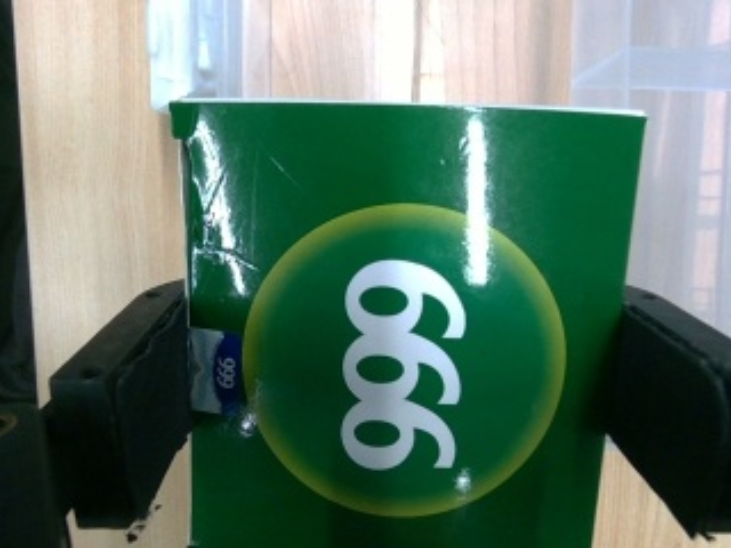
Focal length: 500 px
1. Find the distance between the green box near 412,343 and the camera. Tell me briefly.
The depth is 8.3 cm.
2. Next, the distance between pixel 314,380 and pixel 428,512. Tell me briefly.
Estimated: 3.2 cm.
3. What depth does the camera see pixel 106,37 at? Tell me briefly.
Somewhere near 24.5 cm.
